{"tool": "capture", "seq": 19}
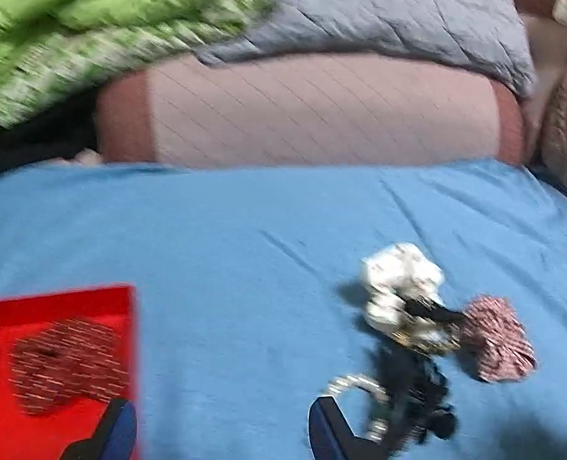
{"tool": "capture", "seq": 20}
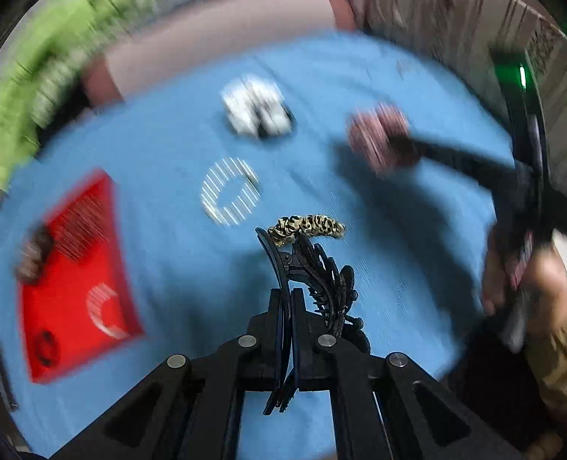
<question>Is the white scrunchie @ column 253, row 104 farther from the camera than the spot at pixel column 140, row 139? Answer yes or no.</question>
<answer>no</answer>
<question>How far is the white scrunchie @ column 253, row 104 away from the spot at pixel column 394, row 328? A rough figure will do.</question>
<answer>293 millimeters</answer>
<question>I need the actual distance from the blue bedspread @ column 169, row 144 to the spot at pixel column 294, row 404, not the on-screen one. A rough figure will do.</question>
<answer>349 millimeters</answer>
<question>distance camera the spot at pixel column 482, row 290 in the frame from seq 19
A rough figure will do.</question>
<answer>378 millimeters</answer>
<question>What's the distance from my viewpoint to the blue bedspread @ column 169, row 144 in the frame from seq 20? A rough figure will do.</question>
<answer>289 millimeters</answer>
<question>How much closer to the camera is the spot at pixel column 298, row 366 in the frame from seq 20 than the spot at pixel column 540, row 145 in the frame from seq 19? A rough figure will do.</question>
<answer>615 millimeters</answer>
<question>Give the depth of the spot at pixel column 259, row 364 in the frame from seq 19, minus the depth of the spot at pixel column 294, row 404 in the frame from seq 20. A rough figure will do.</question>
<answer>138 millimeters</answer>
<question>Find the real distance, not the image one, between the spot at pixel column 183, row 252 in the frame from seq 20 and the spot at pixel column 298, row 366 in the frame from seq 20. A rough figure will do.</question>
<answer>178 millimeters</answer>
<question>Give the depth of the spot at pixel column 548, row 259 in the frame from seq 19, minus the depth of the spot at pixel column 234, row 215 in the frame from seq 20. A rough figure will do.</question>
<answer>209 millimeters</answer>
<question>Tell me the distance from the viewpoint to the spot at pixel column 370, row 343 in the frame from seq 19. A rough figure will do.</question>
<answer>311 millimeters</answer>
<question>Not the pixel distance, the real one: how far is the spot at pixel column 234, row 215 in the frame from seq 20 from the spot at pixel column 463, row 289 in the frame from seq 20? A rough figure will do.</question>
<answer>250 millimeters</answer>
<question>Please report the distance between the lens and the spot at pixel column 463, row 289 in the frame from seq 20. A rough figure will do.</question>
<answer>174 millimeters</answer>
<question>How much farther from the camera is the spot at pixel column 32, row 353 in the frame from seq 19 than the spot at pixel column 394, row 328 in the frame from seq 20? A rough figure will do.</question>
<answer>57 millimeters</answer>
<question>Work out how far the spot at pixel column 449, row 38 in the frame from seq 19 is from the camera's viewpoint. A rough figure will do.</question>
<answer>603 millimeters</answer>
